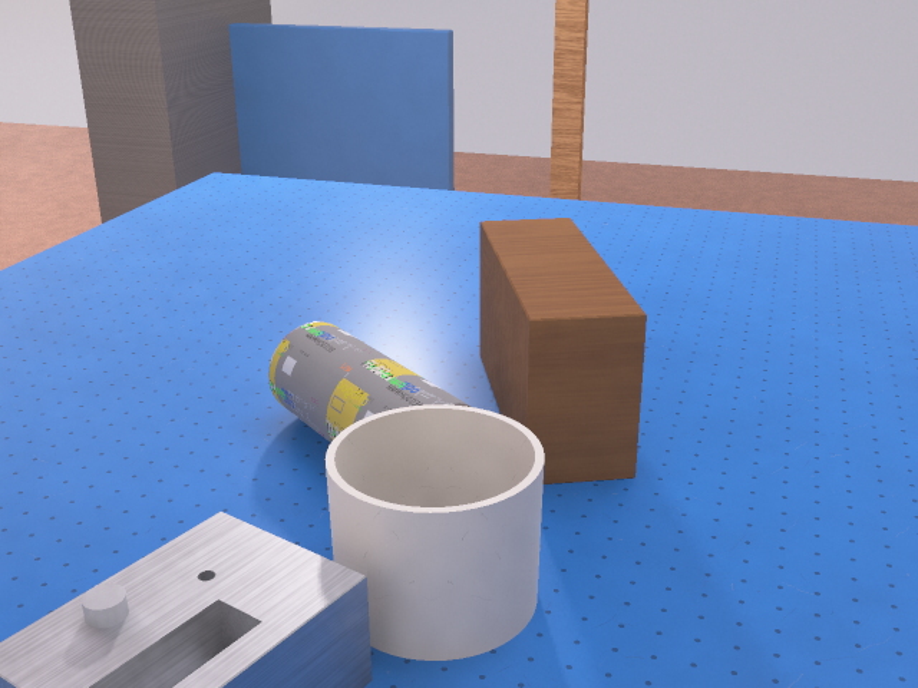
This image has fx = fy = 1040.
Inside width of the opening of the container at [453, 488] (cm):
7.8
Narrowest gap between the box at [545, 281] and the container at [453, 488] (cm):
5.2
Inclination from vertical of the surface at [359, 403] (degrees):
41
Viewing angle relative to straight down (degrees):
67
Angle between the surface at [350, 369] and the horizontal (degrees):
23
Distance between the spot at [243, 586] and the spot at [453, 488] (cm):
12.2
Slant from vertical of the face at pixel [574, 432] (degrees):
0
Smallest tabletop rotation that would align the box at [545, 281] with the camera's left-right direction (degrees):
83
